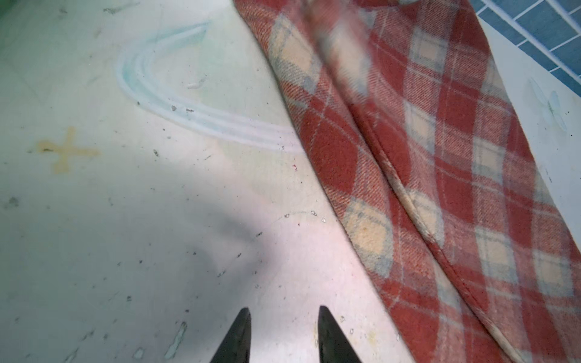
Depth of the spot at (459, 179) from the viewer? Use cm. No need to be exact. Roughly 20cm.
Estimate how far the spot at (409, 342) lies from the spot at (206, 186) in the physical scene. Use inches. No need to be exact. Roughly 7in.
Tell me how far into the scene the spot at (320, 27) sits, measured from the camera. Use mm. Roughly 165mm.
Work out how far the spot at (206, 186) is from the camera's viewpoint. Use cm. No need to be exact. Roughly 12cm.
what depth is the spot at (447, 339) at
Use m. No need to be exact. Roughly 0.15m.
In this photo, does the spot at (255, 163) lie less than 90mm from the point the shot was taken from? No.
